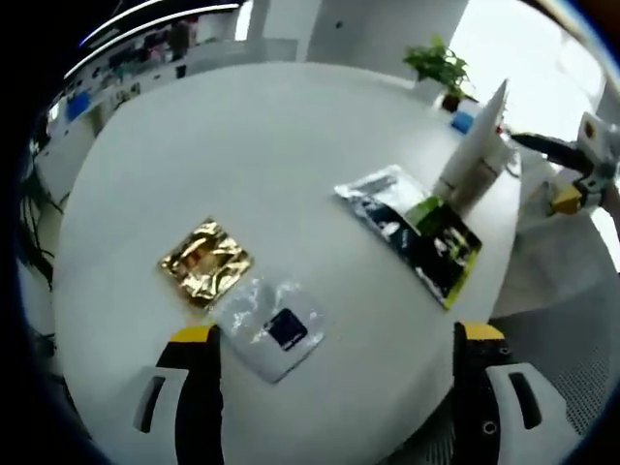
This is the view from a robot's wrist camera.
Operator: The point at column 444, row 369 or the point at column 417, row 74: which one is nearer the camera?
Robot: the point at column 444, row 369
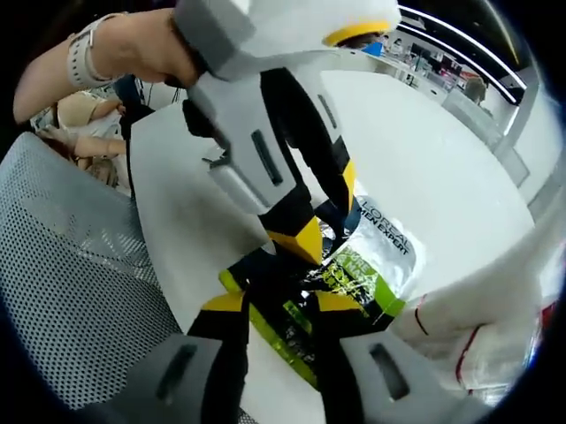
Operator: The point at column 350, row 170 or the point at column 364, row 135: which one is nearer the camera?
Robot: the point at column 350, row 170
